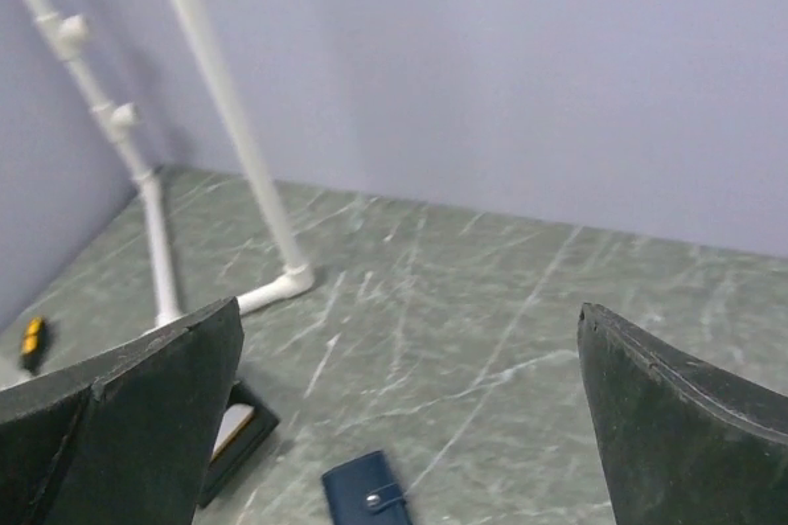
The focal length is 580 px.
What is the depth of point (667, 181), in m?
0.737
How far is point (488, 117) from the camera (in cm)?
76.8
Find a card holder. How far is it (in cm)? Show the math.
Location: (373, 524)
Opposite edges: (332, 519), (403, 498)
Apparent size = sqrt((403 - 332)^2 + (519 - 498)^2) = 74 px
Physical size ≈ 7.5 cm
Distance = focal length * physical size / apparent size = 580 * 7.5 / 74 = 58.8 cm
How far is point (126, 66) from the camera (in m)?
0.955
